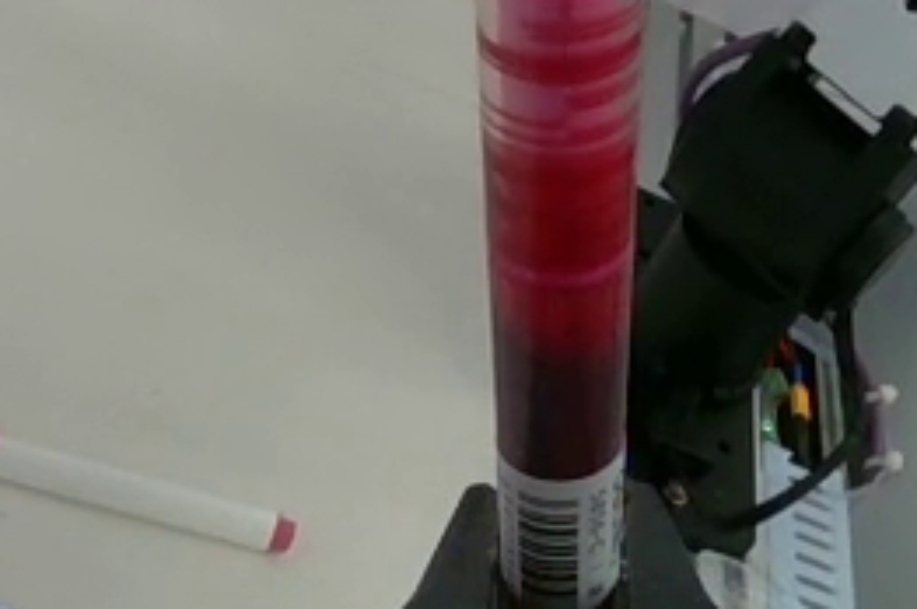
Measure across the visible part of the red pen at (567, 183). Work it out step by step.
True size ≈ 1.0 cm
Edges: (484, 183), (635, 183)
Size in pixels = 635 - 484 = 151 px
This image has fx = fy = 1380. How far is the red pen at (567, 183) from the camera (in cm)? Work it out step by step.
Distance = focal length · true size / size in pixels = 1380 · 1.0 / 151 = 9.1 cm
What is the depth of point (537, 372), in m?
0.100
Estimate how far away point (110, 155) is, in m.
0.519
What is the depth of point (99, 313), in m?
0.465
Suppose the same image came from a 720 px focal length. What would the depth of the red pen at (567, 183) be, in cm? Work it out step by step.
Distance = focal length · true size / size in pixels = 720 · 1.0 / 151 = 4.8 cm
